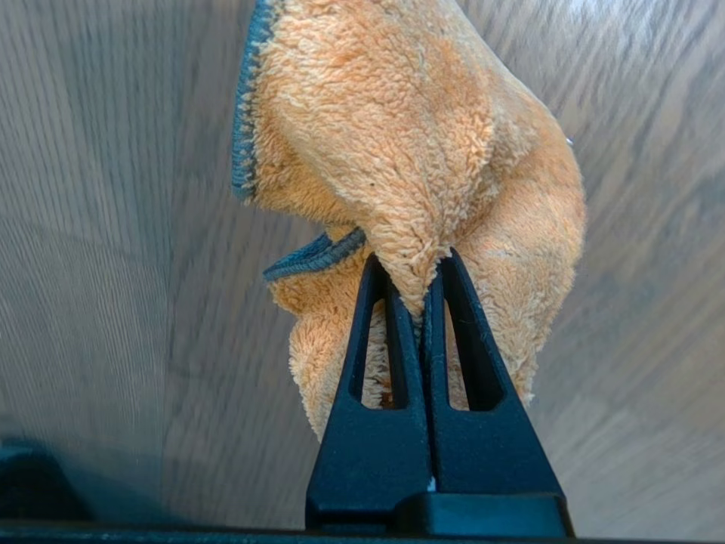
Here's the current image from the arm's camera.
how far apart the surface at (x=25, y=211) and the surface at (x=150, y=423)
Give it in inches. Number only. 7.4
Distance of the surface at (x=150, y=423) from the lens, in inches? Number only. 15.3
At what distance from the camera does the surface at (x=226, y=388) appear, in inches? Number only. 13.7
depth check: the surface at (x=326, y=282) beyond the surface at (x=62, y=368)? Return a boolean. false
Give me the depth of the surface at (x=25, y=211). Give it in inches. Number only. 11.2
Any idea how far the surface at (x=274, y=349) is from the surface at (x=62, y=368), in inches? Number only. 7.0
